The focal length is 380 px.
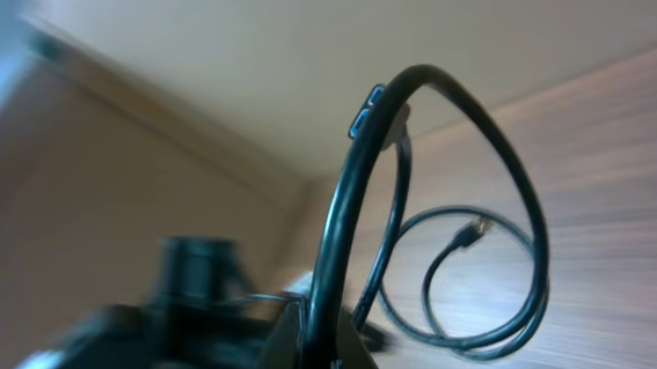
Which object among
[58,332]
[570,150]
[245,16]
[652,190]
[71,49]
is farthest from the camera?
[71,49]

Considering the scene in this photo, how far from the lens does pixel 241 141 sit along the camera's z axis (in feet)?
3.460

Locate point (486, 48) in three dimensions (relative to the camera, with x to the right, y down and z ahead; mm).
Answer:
(224, -195, 538)

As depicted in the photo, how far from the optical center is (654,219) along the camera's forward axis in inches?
14.45

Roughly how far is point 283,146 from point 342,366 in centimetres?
96.7

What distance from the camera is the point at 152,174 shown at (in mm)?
948

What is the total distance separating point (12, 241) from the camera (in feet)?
2.592

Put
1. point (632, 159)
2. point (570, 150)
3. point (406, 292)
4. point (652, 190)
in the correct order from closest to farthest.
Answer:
1. point (652, 190)
2. point (632, 159)
3. point (570, 150)
4. point (406, 292)

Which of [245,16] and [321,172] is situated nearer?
[245,16]

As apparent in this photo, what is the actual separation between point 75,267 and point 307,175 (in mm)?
623

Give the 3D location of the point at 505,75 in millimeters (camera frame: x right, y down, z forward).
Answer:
(265, -163, 568)

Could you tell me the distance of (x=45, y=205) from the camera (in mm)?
833

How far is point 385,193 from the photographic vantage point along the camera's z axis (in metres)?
0.779

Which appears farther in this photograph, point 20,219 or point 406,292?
point 20,219

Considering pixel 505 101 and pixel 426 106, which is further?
pixel 426 106

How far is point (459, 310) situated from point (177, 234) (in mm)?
711

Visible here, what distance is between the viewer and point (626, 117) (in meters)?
0.441

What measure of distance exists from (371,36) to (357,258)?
40.9 centimetres

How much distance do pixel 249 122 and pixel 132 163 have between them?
31.5cm

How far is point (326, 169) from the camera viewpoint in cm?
104.7

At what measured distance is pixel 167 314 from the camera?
1.040 feet

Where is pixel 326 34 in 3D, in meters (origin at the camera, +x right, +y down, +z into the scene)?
(-0.004, -0.248, 0.616)

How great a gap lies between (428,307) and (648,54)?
1.371ft
